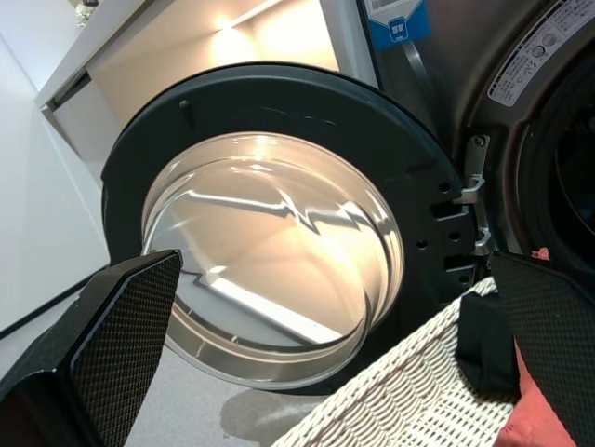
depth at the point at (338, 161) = 344 mm
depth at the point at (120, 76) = 861 mm
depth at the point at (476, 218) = 375 mm
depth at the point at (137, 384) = 82 mm
